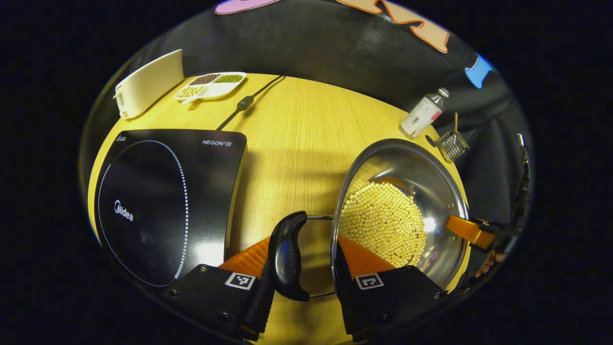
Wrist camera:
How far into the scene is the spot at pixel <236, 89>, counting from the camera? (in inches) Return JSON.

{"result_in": 9.6}

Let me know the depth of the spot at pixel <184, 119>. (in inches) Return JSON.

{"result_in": 7.1}

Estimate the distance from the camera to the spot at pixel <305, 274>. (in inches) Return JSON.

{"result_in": 5.1}

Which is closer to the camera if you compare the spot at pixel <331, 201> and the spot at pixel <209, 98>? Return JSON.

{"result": "spot at pixel <331, 201>"}

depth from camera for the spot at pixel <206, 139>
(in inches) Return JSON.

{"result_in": 4.9}

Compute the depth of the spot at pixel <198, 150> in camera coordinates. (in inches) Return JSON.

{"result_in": 4.6}

